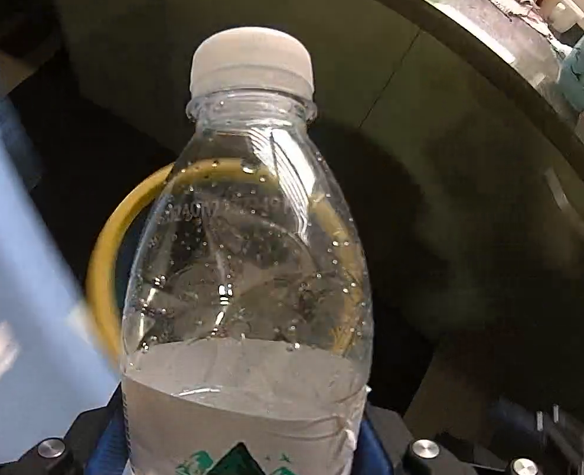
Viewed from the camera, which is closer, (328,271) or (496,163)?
(328,271)

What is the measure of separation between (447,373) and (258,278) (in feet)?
3.71

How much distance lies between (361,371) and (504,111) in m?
0.44

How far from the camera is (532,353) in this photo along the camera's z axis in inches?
26.80

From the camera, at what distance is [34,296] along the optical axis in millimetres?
201

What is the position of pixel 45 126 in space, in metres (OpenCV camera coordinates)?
(-0.782, -0.399, 0.958)

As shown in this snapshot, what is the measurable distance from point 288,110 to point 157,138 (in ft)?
3.21

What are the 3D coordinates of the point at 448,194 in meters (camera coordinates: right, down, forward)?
(0.254, -0.075, 0.550)

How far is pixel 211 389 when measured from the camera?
6.4 cm

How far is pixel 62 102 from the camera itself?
1.00m

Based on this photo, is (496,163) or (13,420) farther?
(496,163)

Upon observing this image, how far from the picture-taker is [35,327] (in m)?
0.19

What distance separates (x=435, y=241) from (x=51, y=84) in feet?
4.29

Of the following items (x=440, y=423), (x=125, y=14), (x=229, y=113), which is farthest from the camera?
(x=440, y=423)

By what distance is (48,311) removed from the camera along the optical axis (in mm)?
204

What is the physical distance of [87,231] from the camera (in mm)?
868

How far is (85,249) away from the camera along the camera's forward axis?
0.85 m

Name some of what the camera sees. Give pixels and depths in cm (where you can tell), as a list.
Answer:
- cup [107,254]: 26.8 cm
- clear water bottle [246,349]
